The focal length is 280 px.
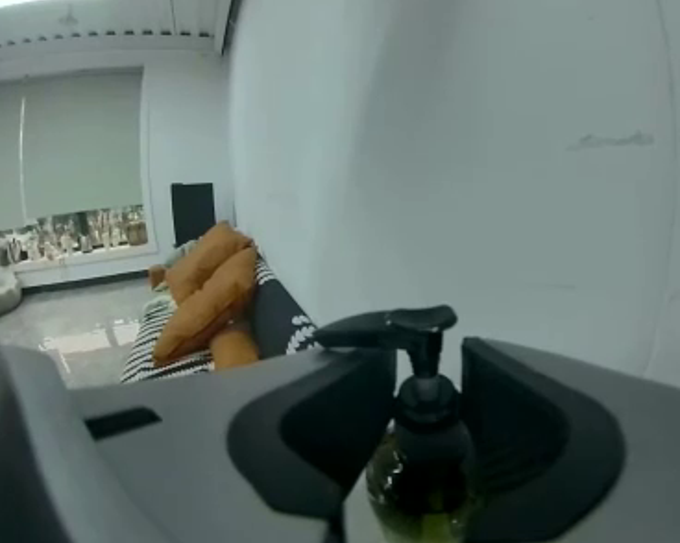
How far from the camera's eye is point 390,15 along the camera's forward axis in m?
0.217

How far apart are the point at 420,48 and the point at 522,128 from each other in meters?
0.137

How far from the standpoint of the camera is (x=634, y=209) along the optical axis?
0.283ft

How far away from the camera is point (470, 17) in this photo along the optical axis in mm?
136

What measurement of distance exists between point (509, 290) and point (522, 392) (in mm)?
135

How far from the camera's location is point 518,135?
5.36 inches

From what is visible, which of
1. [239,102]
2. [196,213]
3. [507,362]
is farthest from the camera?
[196,213]

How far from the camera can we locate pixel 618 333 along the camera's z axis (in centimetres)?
11.1

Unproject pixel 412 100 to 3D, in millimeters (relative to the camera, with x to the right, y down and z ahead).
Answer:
(60, -157, 219)

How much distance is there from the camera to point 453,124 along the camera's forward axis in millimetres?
183

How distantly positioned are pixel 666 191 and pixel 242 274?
1.135 m

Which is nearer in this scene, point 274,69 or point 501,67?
point 501,67

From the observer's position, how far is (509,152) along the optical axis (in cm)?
14.6

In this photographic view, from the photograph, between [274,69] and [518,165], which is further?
[274,69]

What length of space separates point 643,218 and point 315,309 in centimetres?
63.2

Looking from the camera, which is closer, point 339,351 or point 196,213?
point 339,351

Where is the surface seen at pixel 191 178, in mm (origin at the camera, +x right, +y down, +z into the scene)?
(-1750, -961, 3106)

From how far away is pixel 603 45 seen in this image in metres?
0.068

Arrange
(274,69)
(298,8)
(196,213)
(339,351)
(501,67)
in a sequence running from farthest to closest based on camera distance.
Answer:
(196,213) > (274,69) > (298,8) > (501,67) > (339,351)

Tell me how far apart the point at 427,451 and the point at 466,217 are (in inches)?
6.32

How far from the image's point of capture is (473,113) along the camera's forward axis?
16.3 centimetres

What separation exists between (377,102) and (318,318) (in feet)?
1.617

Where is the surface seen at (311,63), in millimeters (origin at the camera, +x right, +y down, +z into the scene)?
(-78, -374, 440)
